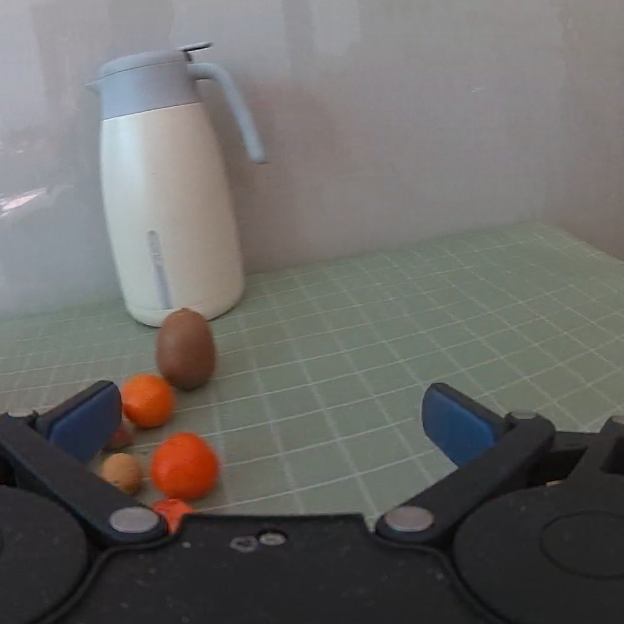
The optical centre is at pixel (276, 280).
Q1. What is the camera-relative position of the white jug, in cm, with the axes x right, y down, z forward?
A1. (-9.5, -6.6, 40.8)

